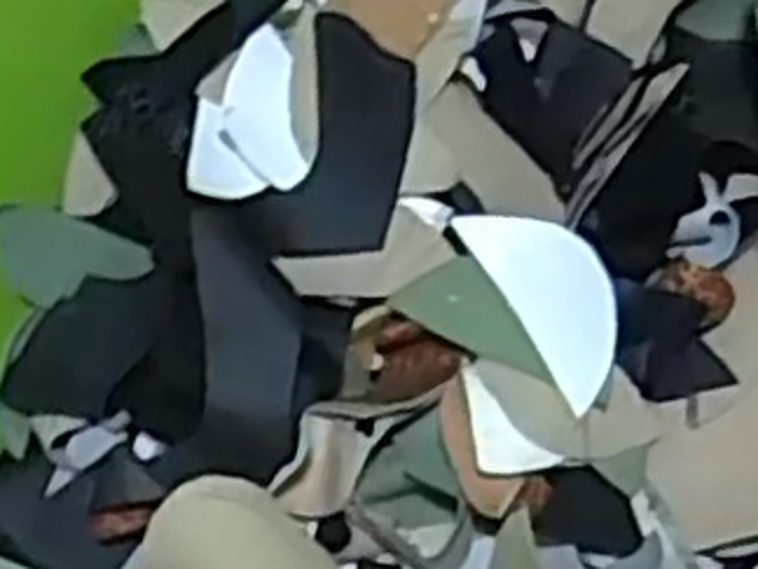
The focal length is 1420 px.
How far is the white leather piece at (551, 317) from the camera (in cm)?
64.3
